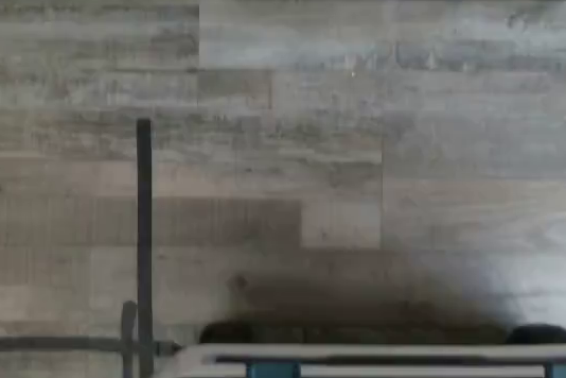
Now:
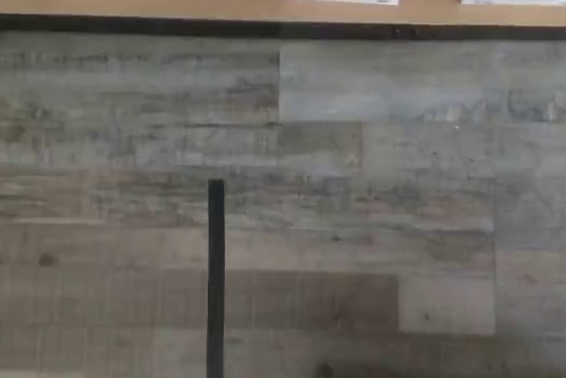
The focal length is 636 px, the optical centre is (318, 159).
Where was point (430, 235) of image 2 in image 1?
[329, 166]
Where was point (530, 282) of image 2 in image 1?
[410, 205]
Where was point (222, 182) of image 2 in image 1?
[148, 121]
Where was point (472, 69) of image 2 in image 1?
[366, 24]
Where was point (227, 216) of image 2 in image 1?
[153, 150]
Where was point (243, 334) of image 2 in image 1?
[168, 251]
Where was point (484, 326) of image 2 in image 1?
[372, 242]
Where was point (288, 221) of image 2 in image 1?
[207, 154]
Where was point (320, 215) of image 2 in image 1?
[235, 149]
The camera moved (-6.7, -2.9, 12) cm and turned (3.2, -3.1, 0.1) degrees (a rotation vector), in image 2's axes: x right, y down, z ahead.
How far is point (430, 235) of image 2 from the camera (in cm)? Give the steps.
In image 1: (329, 166)
Lens distortion: small
Without the rotation = (329, 166) rotated by (-3.2, 3.1, -0.1) degrees = (364, 202)
Disparity in x = 364 - 430 = -66 px
Pixels from centre = 364 - 318 = 46 px
Depth = (focal length * move right - pixels from centre * move ahead) / disparity = (636 * (-6.7) - 46 * 12) / (-66) = (-4261.2 - 552) / (-66) = -4813.2 / (-66) = 72.9 cm
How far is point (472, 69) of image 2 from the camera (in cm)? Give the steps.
In image 1: (366, 24)
Lens distortion: small
Without the rotation = (366, 24) rotated by (-3.2, 3.1, -0.1) degrees = (400, 60)
Disparity in x = 400 - 472 = -72 px
Pixels from centre = 400 - 318 = 82 px
Depth = (focal length * move right - pixels from centre * move ahead) / disparity = (636 * (-6.7) - 82 * 12) / (-72) = (-4261.2 - 984) / (-72) = -5245.2 / (-72) = 72.8 cm
